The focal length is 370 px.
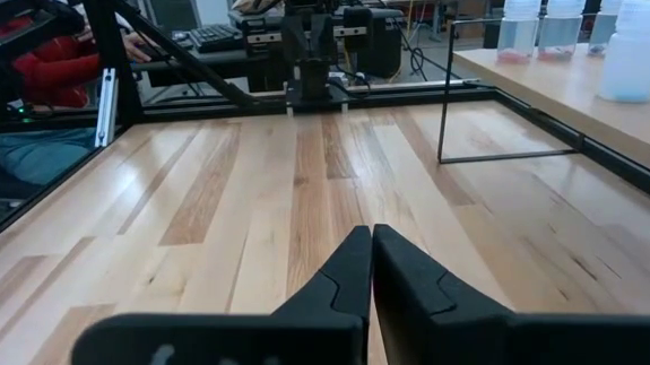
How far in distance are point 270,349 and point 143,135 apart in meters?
0.680

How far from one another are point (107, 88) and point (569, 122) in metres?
0.743

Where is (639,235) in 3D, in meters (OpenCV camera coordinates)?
(0.288, 0.049, 0.326)

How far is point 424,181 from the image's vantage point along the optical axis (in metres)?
0.434

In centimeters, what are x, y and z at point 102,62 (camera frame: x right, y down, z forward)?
(-42.0, -22.6, 69.4)

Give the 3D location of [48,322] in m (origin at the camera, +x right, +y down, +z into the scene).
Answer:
(-0.210, 0.107, 0.282)

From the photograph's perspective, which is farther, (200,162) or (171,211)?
(200,162)

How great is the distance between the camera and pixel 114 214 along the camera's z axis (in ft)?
1.345

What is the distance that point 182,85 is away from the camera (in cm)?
104.6

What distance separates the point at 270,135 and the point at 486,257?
38.8 cm

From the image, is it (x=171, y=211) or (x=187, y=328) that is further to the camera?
(x=171, y=211)

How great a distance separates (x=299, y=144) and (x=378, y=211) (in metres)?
0.215

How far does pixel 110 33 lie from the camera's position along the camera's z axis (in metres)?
0.680

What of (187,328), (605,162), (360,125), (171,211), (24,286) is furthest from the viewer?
(360,125)

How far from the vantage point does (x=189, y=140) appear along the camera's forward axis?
0.596 metres

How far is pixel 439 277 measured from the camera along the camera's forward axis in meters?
0.071

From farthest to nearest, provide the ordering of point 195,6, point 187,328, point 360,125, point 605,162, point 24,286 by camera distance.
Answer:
point 195,6, point 360,125, point 605,162, point 24,286, point 187,328

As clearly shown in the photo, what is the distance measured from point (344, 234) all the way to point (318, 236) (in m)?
0.025

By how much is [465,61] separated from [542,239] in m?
0.207

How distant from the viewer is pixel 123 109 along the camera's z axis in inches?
28.87

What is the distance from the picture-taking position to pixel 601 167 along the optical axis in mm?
438

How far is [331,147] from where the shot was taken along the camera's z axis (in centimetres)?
53.6

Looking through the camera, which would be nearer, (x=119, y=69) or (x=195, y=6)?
(x=119, y=69)
